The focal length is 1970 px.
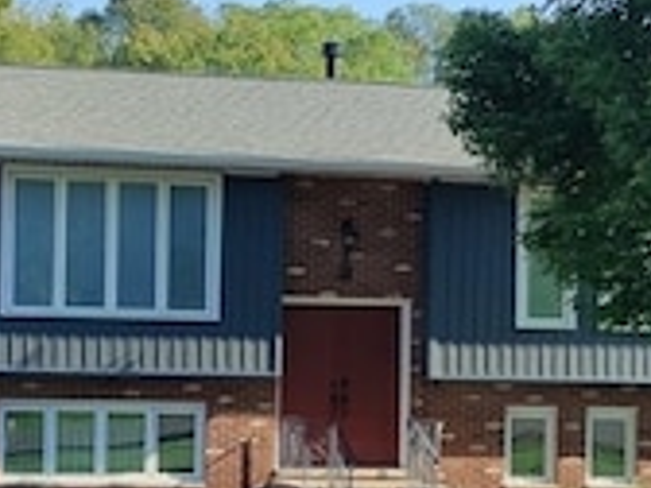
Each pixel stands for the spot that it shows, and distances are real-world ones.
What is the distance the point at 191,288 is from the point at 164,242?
63cm

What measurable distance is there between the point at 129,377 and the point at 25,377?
124 cm

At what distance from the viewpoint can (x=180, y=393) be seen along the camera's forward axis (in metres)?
23.0

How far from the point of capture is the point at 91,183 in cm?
2260

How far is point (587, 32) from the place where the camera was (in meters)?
16.9

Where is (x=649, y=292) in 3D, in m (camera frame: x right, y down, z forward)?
(2.79, 0.43, 17.50)

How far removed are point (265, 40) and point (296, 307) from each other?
42.9 meters

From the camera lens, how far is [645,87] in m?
16.2

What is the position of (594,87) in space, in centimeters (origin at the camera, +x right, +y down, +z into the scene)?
(217, -126, 1638)

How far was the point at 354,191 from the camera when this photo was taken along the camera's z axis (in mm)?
23998

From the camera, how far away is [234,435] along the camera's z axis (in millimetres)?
23245

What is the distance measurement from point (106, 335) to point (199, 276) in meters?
1.32

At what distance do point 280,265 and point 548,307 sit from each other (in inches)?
140

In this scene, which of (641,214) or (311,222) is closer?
(641,214)

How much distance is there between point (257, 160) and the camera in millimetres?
22730

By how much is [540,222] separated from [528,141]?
90cm

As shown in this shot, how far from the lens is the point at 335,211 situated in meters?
23.9

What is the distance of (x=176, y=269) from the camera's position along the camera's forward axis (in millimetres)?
22953

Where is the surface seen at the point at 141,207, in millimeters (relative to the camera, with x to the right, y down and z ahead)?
(-2138, -428, 22874)
